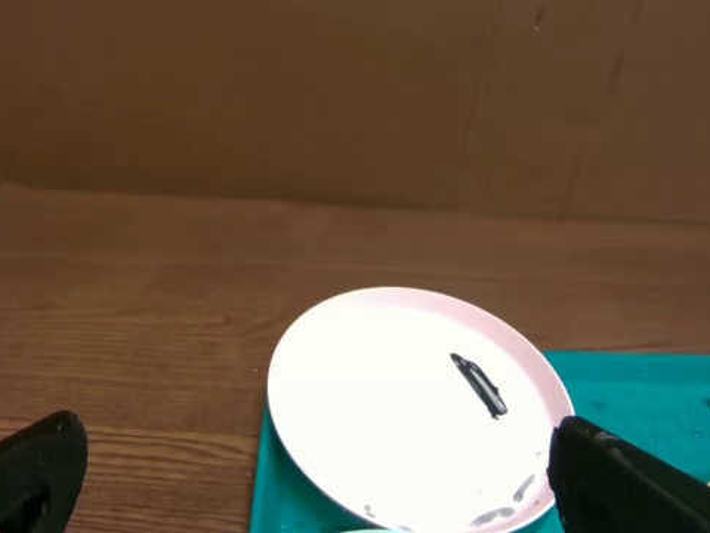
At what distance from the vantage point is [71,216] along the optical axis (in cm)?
53.5

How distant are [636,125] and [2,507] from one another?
66.3 cm

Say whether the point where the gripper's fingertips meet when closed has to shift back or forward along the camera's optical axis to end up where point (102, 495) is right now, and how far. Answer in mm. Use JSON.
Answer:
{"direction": "forward", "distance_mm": 156}

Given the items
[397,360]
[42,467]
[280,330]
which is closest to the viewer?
[42,467]

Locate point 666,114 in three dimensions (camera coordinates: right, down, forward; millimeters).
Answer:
(352, -172, 570)

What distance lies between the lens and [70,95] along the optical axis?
555 millimetres

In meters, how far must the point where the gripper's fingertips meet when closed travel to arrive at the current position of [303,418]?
0.203

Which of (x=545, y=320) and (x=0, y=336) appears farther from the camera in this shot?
(x=545, y=320)

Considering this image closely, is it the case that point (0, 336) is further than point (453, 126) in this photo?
No

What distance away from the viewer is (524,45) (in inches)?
20.66

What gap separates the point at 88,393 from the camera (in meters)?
0.311

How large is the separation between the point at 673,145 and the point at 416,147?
30.1cm

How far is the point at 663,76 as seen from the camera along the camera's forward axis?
1.792ft

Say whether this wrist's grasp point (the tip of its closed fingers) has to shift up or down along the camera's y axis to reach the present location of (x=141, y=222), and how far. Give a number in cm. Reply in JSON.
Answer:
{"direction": "up", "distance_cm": 8.4}

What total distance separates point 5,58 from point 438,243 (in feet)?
1.809

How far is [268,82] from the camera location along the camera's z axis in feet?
1.791

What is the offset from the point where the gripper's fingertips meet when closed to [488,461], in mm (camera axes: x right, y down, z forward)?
(85, 79, 189)

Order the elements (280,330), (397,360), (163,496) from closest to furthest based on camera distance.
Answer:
(163,496) → (397,360) → (280,330)

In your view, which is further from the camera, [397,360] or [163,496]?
[397,360]

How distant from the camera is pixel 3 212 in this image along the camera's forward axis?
528 millimetres

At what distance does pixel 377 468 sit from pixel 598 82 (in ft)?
1.613

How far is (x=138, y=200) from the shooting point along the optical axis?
58.5cm

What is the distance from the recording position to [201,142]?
1.921ft

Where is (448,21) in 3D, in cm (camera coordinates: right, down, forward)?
(9.8, -25.7, 51.1)

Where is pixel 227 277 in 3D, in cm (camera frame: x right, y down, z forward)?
(-12.3, 1.1, 45.1)

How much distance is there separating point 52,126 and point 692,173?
2.609ft
